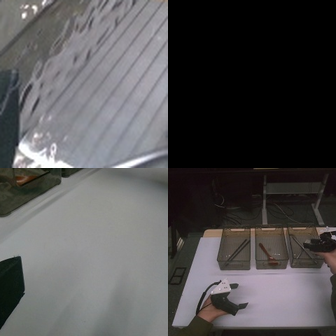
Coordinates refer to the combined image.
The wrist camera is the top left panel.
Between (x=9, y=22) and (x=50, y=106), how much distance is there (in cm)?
6.2

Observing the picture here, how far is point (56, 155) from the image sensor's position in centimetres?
21.7

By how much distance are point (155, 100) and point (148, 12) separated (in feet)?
0.261

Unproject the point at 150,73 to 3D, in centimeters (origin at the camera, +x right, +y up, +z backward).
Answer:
(4.4, 0.7, -24.8)

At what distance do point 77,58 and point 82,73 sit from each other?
1.3 centimetres

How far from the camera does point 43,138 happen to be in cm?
22.3

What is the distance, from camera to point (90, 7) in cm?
22.7

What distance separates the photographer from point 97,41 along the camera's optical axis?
0.255m

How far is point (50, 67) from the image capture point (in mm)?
215

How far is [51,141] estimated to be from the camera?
0.727ft

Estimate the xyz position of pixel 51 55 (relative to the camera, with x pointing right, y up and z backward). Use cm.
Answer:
(-1.9, 1.7, -21.1)

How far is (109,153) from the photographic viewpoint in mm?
216

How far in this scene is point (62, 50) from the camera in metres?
0.219

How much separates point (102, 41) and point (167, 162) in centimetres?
9.6

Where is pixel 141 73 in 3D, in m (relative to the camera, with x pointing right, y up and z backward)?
(0.038, 0.007, -0.248)

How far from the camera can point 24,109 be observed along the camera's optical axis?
8.30 inches

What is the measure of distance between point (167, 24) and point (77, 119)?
0.336 feet
